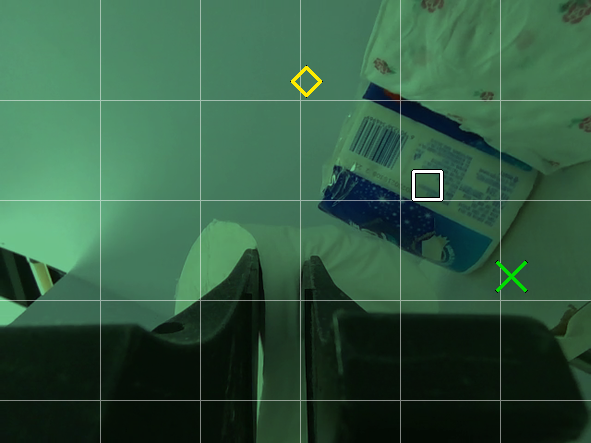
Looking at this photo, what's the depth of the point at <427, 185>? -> 230 mm
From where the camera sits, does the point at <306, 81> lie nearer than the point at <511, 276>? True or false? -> False
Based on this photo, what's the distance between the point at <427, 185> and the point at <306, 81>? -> 168 mm
